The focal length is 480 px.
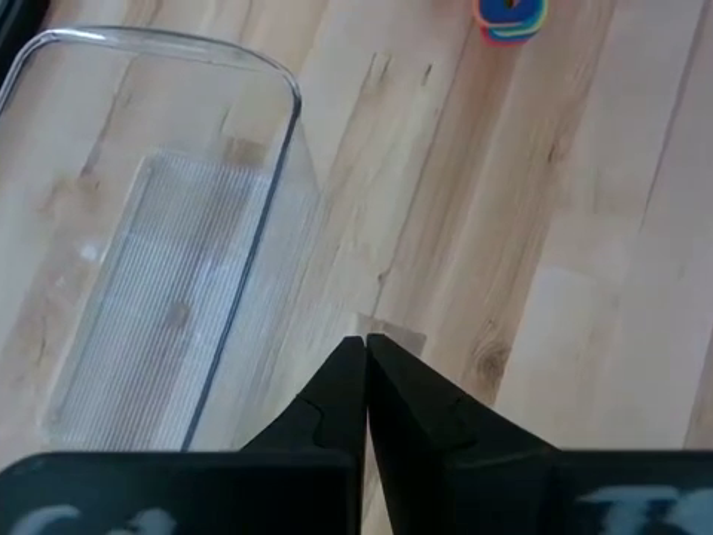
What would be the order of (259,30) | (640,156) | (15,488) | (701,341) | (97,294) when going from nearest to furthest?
1. (15,488)
2. (701,341)
3. (640,156)
4. (97,294)
5. (259,30)

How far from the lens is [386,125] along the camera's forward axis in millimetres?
301

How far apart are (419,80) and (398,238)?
10.2 centimetres

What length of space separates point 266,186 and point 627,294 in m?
0.213

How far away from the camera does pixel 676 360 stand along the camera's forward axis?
0.823 ft

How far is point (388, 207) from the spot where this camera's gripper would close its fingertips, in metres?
0.189

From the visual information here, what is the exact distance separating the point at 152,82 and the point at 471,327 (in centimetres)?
27.4

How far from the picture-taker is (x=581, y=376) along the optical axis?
0.837 ft

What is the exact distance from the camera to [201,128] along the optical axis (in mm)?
320

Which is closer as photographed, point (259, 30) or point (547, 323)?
point (547, 323)

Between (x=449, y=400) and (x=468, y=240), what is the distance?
21.4 centimetres

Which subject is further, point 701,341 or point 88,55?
point 88,55

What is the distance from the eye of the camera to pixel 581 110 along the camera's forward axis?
0.939ft

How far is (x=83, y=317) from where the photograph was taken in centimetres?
30.2

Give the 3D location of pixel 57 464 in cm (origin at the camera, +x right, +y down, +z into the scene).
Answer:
(-2.2, 1.4, 3.3)

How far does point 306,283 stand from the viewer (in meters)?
0.286

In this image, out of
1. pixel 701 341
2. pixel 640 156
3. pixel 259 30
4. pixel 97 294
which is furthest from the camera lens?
pixel 259 30

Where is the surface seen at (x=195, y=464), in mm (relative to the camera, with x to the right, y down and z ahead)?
(-12, 14, 34)

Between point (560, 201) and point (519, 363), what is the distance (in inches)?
3.65

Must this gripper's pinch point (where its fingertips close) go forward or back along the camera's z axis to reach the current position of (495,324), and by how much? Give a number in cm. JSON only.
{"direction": "forward", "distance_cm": 15.7}

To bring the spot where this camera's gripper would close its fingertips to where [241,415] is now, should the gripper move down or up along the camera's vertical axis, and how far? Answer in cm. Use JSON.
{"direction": "down", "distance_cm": 6.6}

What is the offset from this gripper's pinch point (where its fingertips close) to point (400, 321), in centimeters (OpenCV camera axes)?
(2.3, 1.0, 16.4)

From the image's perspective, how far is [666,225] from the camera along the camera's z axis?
0.872 ft

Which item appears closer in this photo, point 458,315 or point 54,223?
point 458,315

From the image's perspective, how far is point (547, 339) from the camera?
0.858 feet

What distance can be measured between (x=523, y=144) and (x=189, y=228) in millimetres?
210

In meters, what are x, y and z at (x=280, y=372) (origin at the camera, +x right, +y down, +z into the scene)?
(-0.045, 0.061, 0.277)
